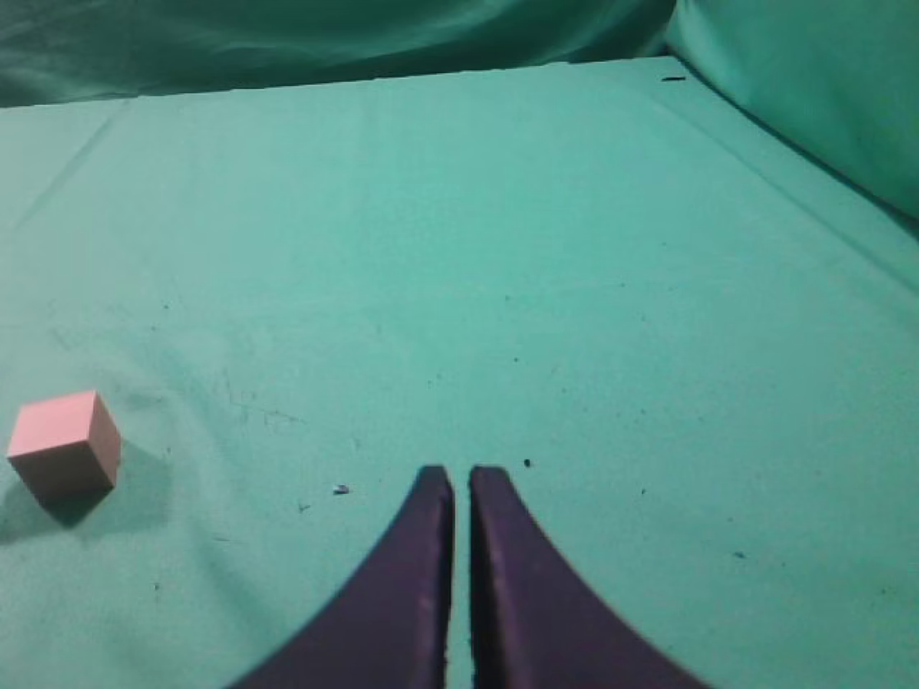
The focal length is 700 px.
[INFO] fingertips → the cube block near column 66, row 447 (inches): 7.7
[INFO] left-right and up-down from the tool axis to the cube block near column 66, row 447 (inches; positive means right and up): [-5.4, -2.9]
